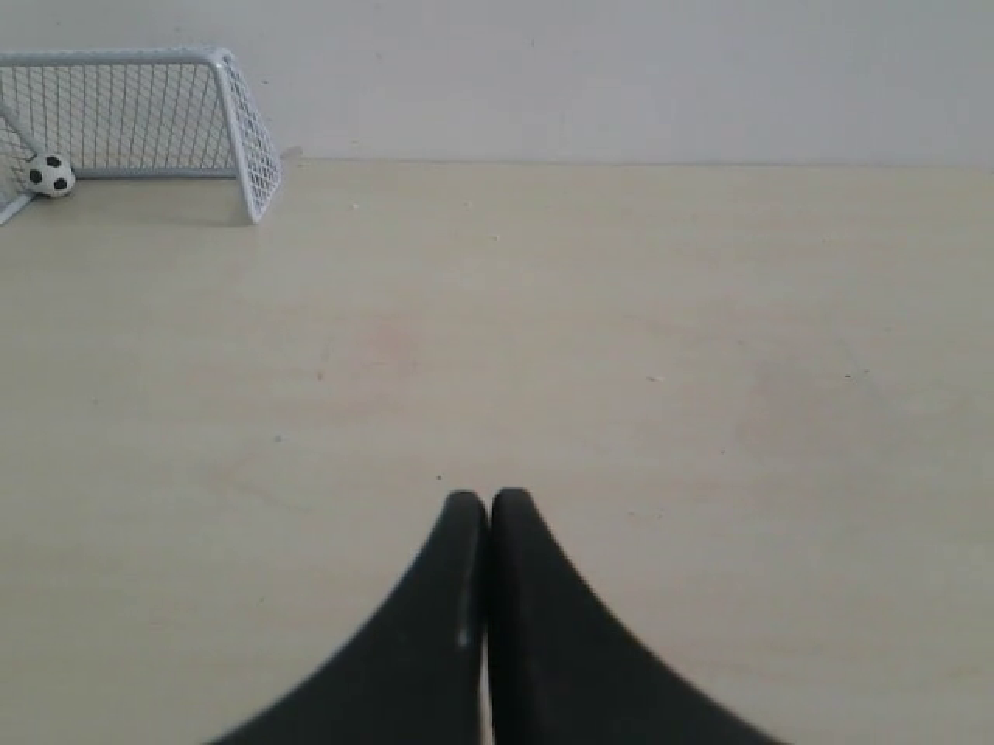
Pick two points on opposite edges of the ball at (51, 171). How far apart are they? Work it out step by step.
Real size ≈ 3.4 cm
Edge pixels: (51, 154), (51, 196)
Size in the image = 196 - 154 = 42 px
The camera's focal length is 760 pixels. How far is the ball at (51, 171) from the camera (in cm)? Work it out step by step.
Distance = focal length · real size / size in the image = 760 · 3.4 / 42 = 61.5 cm
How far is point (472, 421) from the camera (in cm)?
40.1
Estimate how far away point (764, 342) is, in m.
0.454
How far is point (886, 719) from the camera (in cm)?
27.1
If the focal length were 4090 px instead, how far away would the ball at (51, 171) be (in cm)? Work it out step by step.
Distance = focal length · real size / size in the image = 4090 · 3.4 / 42 = 331.1 cm
